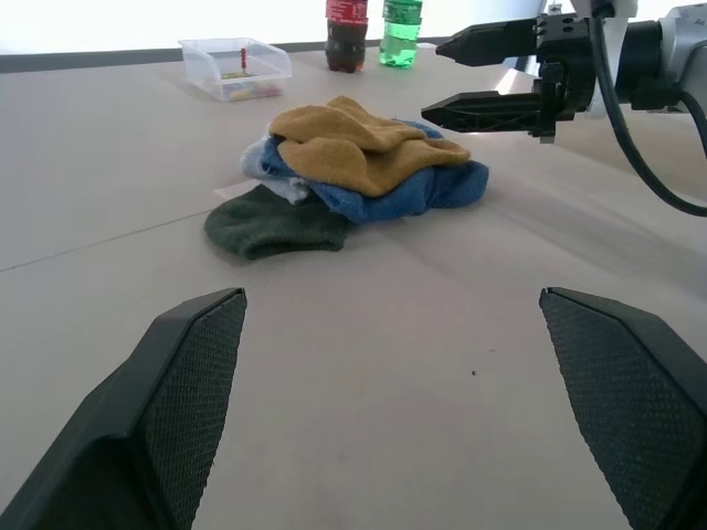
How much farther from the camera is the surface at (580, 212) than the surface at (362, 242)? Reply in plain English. 0.057 m behind.
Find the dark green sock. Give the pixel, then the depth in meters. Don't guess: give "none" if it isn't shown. (272, 224), 0.305 m
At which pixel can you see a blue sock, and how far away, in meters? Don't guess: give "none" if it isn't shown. (425, 190), 0.343 m
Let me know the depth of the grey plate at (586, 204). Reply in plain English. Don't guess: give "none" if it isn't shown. none
